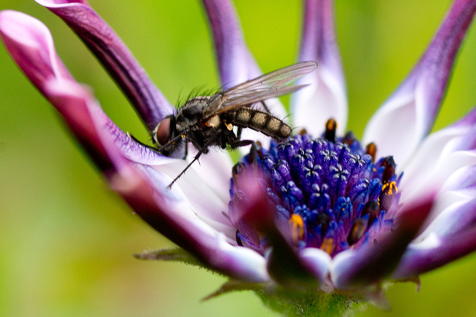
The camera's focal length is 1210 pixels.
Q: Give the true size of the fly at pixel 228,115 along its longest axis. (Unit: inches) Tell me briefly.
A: 0.4 in or so.
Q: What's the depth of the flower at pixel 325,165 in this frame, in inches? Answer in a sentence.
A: It's roughly 2.8 in from the lens.
